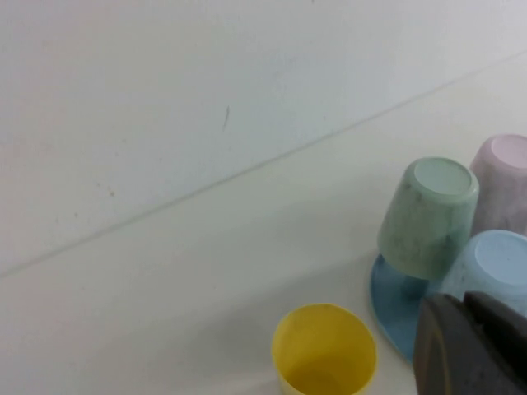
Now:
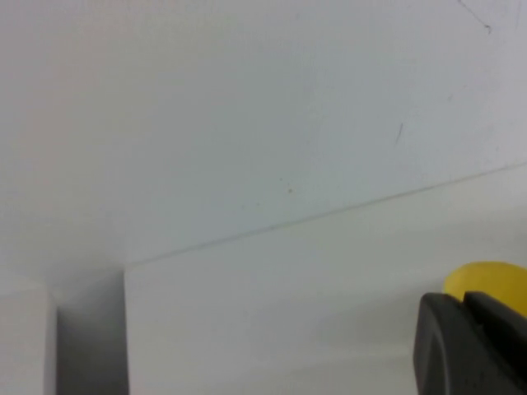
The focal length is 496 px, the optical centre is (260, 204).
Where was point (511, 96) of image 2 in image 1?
[343, 71]
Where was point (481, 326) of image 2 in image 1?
on the gripper
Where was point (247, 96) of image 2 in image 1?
[49, 104]
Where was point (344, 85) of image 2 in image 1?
[168, 79]
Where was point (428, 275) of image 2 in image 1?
[269, 277]
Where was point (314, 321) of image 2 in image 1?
[157, 351]
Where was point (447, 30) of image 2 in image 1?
[276, 12]
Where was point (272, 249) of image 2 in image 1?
[107, 259]
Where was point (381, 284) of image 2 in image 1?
[224, 293]
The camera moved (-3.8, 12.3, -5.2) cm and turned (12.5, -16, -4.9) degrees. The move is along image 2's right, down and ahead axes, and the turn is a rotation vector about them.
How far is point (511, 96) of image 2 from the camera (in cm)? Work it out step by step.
Match in image 1: (343, 71)
Lens distortion: small
With the camera's turn undone = (343, 71) rotated by (-12.5, 16, 4.9) degrees = (499, 190)
Parallax in y = 190 − 96 = 94 px
Pixels from centre = 190 − 204 = -14 px
Depth = (focal length × move down − pixels from centre × move ahead) / parallax = (496 × 12.3 − (-14) × (-5.2)) / 94 = (6100.8 − 72.8) / 94 = 6028 / 94 = 64.1 cm
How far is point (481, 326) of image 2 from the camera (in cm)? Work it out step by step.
Match in image 1: it moves with the camera, so can't triangulate
Depth by eye ≈ 9.3 cm
